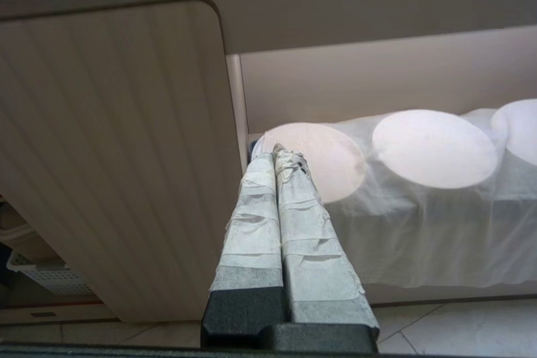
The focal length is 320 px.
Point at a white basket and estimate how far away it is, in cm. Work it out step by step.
Position in the image: (53, 275)
Opposite edges: (11, 253), (88, 294)
Span in pixels = sqrt((88 - 11)^2 + (294 - 253)^2) = 87 px
True span: about 22.8 cm
Distance = focal length * true span / span in pixels = 320 * 22.8 / 87 = 83.9 cm
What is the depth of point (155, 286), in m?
0.751
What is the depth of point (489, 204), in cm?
58.3
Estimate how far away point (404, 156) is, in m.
0.631
